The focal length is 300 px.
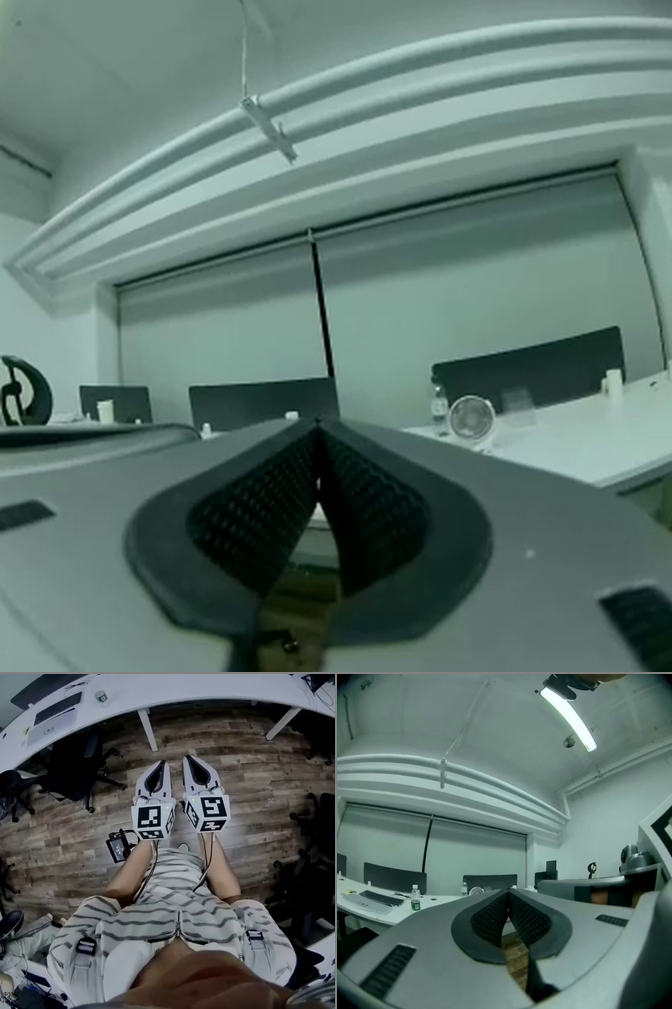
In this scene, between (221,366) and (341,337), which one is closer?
(341,337)

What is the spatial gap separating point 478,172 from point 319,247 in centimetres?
90.4

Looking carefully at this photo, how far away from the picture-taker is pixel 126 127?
171.4 centimetres

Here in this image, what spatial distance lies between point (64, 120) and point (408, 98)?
3020 mm

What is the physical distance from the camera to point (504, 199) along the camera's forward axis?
130.1 cm

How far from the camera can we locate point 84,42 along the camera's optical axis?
1089 millimetres

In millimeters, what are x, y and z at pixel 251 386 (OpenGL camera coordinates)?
(-393, -244, -1396)

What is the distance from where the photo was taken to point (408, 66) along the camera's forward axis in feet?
2.431

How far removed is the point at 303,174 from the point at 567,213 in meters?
1.361

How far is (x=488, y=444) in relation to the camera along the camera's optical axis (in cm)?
90.1

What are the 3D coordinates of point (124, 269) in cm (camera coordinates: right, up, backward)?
(-150.8, 42.1, -182.7)

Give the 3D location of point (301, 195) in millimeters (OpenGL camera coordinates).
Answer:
(-178, 712, -1413)

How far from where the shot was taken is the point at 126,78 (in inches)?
58.61

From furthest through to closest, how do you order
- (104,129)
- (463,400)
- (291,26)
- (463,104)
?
(104,129)
(291,26)
(463,104)
(463,400)

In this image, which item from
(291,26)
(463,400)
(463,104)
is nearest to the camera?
(463,400)

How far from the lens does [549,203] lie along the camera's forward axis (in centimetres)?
123.1

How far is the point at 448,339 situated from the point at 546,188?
3.052 feet

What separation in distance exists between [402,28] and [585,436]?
6.831 ft

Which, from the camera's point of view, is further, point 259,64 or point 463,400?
point 259,64

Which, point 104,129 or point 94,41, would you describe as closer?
point 94,41

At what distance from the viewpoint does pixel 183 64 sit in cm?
150.4

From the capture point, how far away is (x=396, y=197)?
1.334m

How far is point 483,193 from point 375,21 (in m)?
1.252
